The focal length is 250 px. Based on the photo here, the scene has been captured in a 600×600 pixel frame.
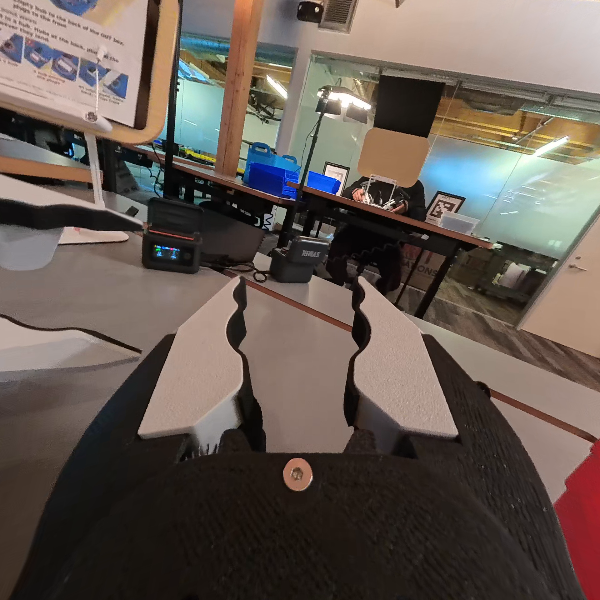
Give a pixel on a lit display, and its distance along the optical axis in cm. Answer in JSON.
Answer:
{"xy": [167, 253], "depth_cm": 35.2}

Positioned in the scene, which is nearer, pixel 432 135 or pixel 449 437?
pixel 449 437

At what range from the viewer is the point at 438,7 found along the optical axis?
2661mm

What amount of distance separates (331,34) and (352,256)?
3.311 meters

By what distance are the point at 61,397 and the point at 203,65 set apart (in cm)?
566.9

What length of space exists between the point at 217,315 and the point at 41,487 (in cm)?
12.7

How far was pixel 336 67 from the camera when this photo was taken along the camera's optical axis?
3.329 metres

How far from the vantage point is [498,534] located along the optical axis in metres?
0.043

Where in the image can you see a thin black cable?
(247, 269)

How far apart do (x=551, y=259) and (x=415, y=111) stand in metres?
3.073

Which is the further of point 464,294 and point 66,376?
point 464,294

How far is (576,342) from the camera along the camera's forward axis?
10.116 feet

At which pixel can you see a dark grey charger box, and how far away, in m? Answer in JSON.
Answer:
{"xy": [297, 259], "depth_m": 0.419}

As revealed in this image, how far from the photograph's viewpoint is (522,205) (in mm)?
2940

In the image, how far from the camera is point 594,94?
7.993ft

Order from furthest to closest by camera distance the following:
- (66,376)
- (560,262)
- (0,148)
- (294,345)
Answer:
(560,262) → (0,148) → (294,345) → (66,376)

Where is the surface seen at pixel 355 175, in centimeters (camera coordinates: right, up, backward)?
(75.8, 170.8, -346.1)

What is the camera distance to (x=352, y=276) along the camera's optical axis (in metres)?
2.407

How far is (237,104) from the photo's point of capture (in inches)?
97.13

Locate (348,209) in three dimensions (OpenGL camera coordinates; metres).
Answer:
(0.313, 0.580, -1.620)

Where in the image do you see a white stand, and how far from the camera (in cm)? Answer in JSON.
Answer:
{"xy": [95, 166], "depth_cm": 39.8}
